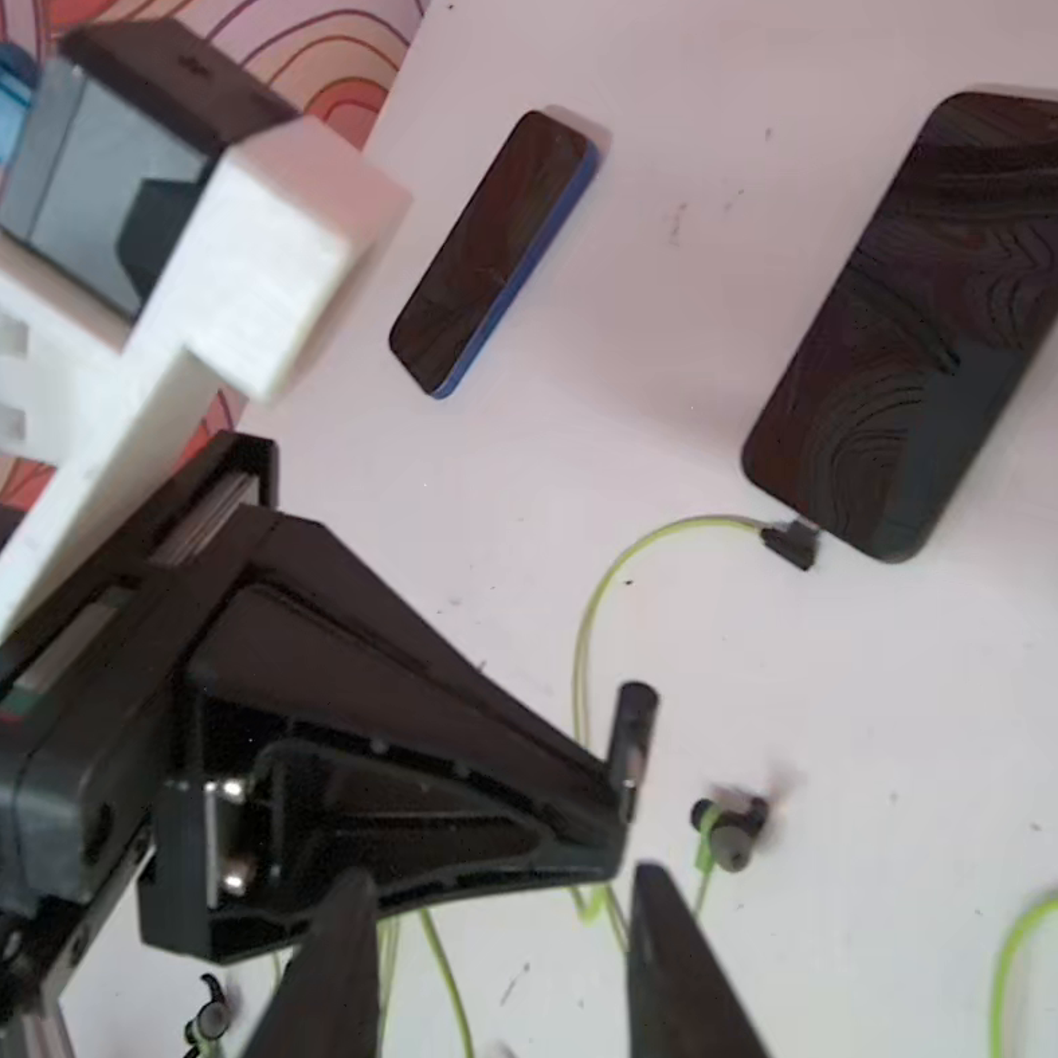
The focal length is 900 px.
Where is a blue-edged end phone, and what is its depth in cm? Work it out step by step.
Position in the image: (545, 160)
Edges: (412, 377), (569, 126)
Size in pixels = sqrt((569 - 412)^2 + (377 - 126)^2) = 296 px
Physical size ≈ 14.9 cm
Depth = focal length * physical size / size in pixels = 900 * 14.9 / 296 = 45.3 cm
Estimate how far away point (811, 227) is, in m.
0.356
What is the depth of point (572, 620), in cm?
36.8
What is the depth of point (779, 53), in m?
0.402
